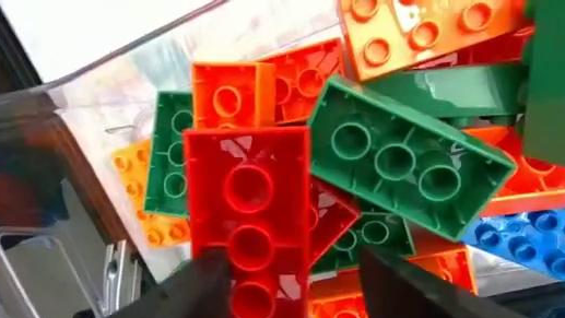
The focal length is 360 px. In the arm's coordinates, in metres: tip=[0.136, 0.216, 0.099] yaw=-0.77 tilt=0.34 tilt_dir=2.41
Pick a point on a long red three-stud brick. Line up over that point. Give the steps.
Long red three-stud brick: pixel (250, 236)
Where the gripper would land: (303, 258)
Gap right in the image ≈ -0.011 m
Gap up in the image ≈ 0.013 m
Image right, in the arm's axes = (cos(yaw), sin(yaw)) = (cos(-0.77), sin(-0.77)) = (0.718, -0.696)
Image up, in the arm's axes = (-sin(yaw), cos(yaw)) = (0.696, 0.718)
Move = gap right × image right + gap up × image up = -0.011 × (0.718, -0.696) + 0.013 × (0.696, 0.718) = (0.001, 0.017) m
Goal = tip + move = (0.136, 0.216) + (0.001, 0.017) = (0.137, 0.233) m
Distance to move = √(0.001² + 0.017²) = 0.017 m
Already lined up (within 0.02 m)? 0.017 < 0.02, so yes
